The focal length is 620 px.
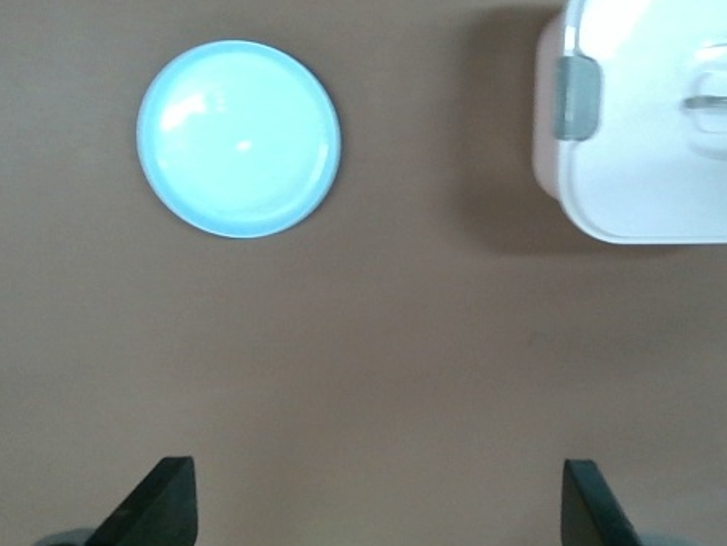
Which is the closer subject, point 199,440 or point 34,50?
point 34,50

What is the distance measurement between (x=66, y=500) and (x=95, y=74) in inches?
17.31

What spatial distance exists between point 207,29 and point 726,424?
0.741 meters

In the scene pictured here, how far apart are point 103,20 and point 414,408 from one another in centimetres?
49.8

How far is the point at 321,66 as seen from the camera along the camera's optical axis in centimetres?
60.9

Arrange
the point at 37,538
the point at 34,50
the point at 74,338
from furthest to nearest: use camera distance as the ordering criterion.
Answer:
1. the point at 37,538
2. the point at 74,338
3. the point at 34,50

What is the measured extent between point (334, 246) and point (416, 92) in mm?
177

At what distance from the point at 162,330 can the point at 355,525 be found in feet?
1.020

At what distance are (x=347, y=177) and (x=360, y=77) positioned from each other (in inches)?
3.90

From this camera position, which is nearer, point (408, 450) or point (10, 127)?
point (10, 127)

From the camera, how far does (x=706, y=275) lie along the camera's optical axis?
2.259ft

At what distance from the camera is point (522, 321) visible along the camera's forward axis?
0.684 m

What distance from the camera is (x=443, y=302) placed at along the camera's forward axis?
672mm

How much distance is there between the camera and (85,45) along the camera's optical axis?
1.939 ft

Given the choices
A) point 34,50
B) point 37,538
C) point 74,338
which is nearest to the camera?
point 34,50

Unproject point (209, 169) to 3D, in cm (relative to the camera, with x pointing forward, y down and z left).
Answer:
(61.5, -10.1, 14.8)

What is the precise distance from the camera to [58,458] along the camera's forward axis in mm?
677

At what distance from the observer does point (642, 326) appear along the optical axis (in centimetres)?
69.7

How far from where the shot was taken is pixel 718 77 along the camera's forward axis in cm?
48.8

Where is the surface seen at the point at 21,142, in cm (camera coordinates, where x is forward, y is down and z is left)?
(60.6, -12.3, 31.9)

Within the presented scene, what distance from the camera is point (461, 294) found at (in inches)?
26.41

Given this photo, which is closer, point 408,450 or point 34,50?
point 34,50

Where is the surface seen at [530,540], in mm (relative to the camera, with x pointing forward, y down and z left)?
(747, 325, -204)
